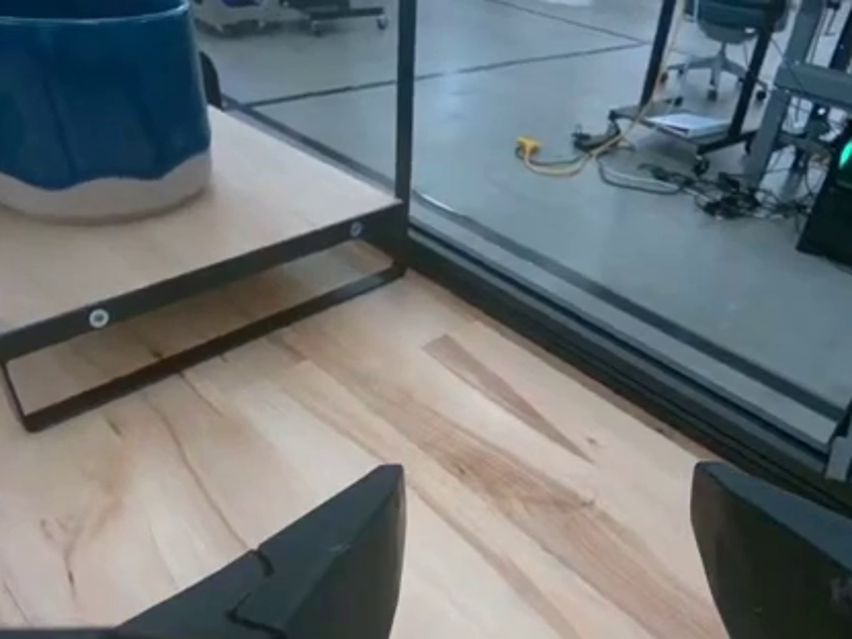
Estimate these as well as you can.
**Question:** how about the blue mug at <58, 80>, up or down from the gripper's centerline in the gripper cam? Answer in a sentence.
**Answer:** As shown by the wrist cam, the gripper reaches the blue mug at <58, 80> in aim by moving up.

